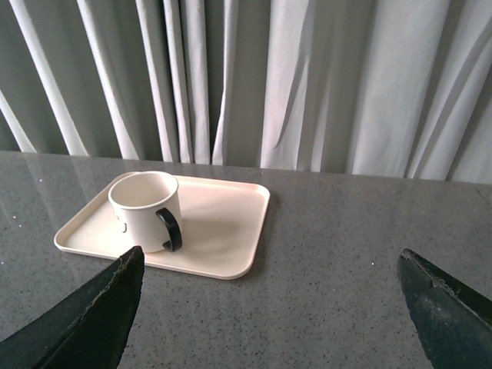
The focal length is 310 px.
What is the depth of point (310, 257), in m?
0.43
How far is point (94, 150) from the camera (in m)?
0.72
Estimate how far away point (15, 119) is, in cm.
67.2
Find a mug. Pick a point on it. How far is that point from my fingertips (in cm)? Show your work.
Where the fingertips would meet: pixel (270, 256), depth ≈ 10.0 cm
Mug: pixel (156, 226), depth ≈ 40.1 cm
Ahead = object depth − fingertip depth = 40.1 − 10.0 = 30.1 cm
Right of the fingertips ≈ -12.6 cm
Down from the fingertips ≈ 2.8 cm
Total distance = √(ahead² + right² + down²) = √(30.1² + (-12.6)² + 2.8²) = 32.8 cm
